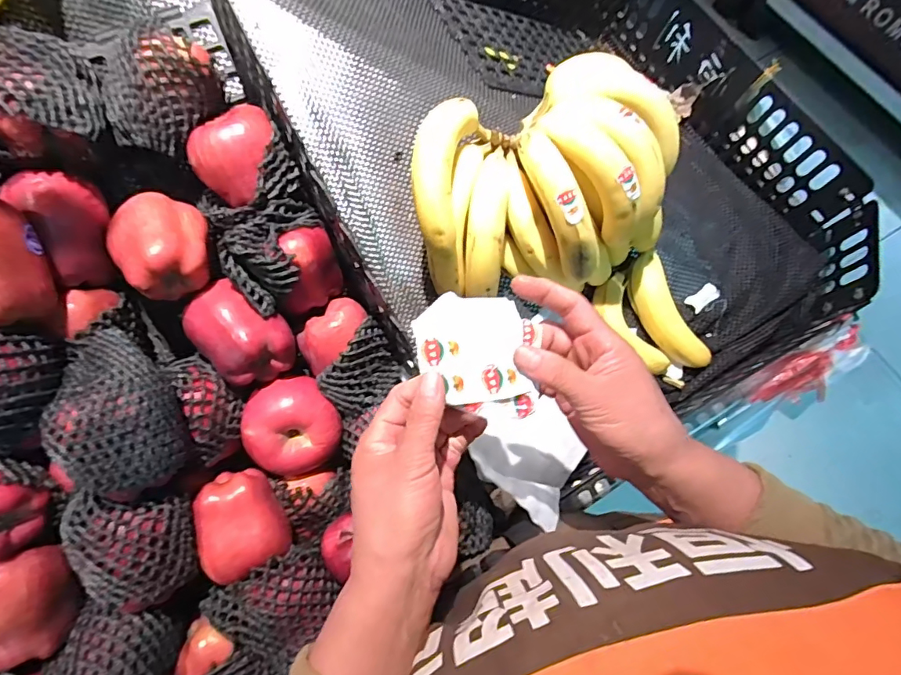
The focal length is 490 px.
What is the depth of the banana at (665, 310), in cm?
62.9
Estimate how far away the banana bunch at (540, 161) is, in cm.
51.6
